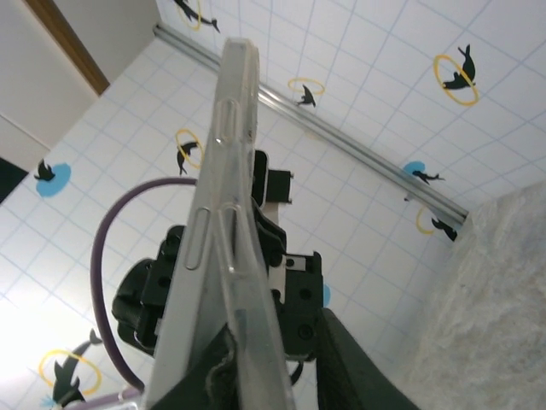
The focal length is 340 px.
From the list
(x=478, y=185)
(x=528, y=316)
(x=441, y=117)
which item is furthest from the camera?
(x=478, y=185)

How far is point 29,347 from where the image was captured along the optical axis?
0.717 meters

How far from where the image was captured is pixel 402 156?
2.638 feet

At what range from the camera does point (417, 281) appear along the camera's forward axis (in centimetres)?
80.9

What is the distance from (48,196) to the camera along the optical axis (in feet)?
2.599

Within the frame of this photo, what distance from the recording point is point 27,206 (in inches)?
30.89

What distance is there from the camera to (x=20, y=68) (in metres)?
1.747

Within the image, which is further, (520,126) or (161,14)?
(161,14)

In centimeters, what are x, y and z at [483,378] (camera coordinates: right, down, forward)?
(28.0, 23.4, 44.6)

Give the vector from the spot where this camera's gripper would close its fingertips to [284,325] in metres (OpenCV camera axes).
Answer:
(0.002, 0.027, 0.077)

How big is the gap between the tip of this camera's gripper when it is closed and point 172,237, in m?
0.121

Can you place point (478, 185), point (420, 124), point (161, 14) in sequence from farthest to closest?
point (161, 14)
point (478, 185)
point (420, 124)

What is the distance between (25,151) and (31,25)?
792 mm

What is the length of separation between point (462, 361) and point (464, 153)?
395 mm

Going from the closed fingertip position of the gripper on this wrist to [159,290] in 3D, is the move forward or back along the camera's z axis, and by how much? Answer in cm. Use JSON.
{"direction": "forward", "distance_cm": 9.4}

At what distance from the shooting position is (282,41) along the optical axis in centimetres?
70.1

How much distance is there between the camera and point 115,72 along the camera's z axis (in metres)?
2.249

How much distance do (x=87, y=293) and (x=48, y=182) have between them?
28.8 cm

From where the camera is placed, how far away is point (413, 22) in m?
0.504

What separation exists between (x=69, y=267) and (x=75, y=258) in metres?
0.024

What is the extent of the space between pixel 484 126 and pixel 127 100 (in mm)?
817

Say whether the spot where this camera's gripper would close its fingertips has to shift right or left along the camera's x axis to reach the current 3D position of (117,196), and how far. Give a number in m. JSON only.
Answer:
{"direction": "left", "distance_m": 0.387}

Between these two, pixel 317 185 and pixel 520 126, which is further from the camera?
pixel 317 185

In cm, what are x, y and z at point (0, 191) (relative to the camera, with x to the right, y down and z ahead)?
(-169.9, -8.5, 203.3)

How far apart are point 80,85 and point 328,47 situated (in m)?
2.037

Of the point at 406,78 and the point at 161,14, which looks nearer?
the point at 406,78

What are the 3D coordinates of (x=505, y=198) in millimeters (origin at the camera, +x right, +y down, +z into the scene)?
(466, -14, 673)
